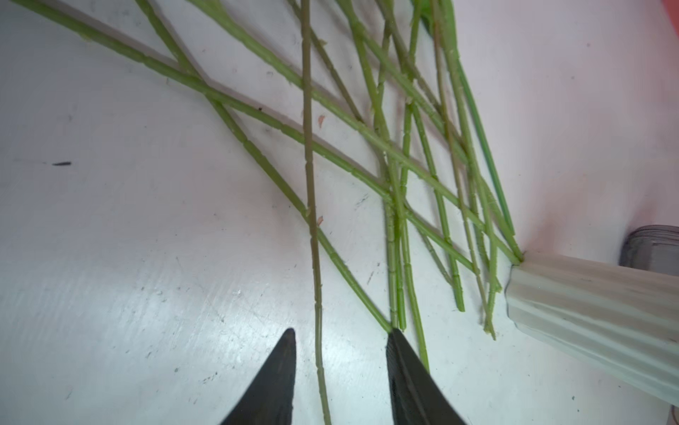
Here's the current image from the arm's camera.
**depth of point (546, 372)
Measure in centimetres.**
around 27.8 cm

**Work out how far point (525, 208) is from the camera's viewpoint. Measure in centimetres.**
around 24.8 cm

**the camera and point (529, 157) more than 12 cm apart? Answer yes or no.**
yes

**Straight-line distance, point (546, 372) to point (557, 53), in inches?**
around 13.2 in

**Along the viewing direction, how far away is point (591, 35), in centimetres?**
around 28.1 cm

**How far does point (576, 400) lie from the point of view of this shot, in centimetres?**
around 30.8 cm

